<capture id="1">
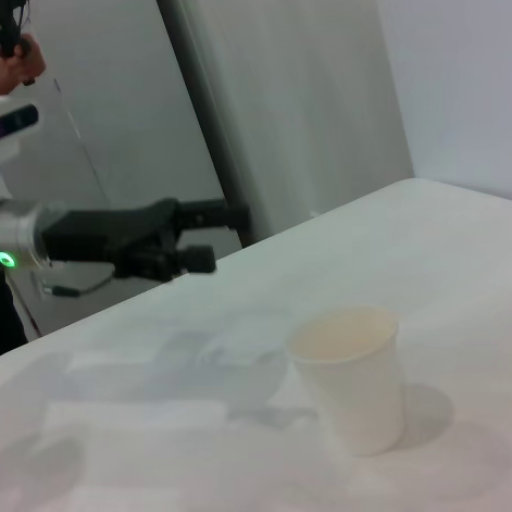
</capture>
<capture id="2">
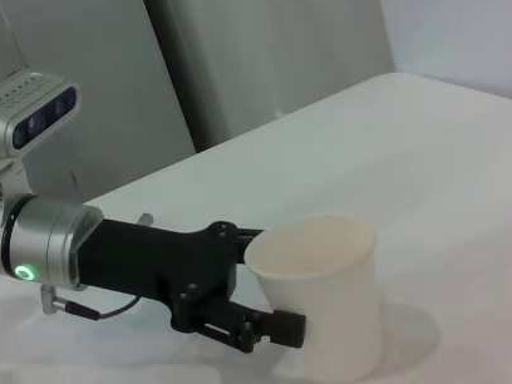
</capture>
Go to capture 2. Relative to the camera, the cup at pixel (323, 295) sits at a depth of 41 centimeters.
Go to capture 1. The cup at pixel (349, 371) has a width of 7 centimeters.
